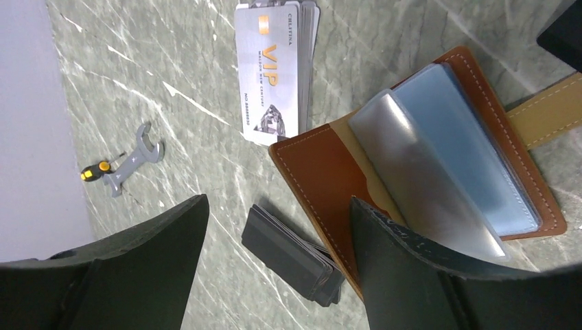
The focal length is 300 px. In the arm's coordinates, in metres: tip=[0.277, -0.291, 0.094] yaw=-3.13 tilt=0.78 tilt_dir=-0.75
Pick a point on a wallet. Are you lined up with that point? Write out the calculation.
Wallet: pixel (300, 261)
Where the gripper would land if it went straight down: (349, 157)
Error right in the image ≈ -0.034 m
Error up in the image ≈ -0.103 m
Image right, in the arm's axes = (cos(yaw), sin(yaw)) = (cos(-3.13), sin(-3.13)) = (-1.000, -0.012)
Image up, in the arm's axes = (-sin(yaw), cos(yaw)) = (0.012, -1.000)
Move = error right × image right + error up × image up = -0.034 × (-1.000, -0.012) + (-0.103) × (0.012, -1.000) = (0.033, 0.103) m
Target = tip + move = (0.277, -0.291) + (0.033, 0.103) = (0.310, -0.188) m
Distance to move = √(0.033² + 0.103²) = 0.108 m
Lined up (within 0.02 m)? 0.108 ≥ 0.02, so no
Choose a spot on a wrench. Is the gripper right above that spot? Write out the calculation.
Wrench: pixel (148, 152)
Where the gripper would land if it went straight down: (349, 157)
Error right in the image ≈ -0.266 m
Error up in the image ≈ -0.050 m
Image right, in the arm's axes = (cos(yaw), sin(yaw)) = (cos(-3.13), sin(-3.13)) = (-1.000, -0.012)
Image up, in the arm's axes = (-sin(yaw), cos(yaw)) = (0.012, -1.000)
Move = error right × image right + error up × image up = -0.266 × (-1.000, -0.012) + (-0.050) × (0.012, -1.000) = (0.265, 0.053) m
Target = tip + move = (0.277, -0.291) + (0.265, 0.053) = (0.542, -0.238) m
Distance to move = √(0.265² + 0.053²) = 0.270 m
Lined up (within 0.02 m)? 0.270 ≥ 0.02, so no
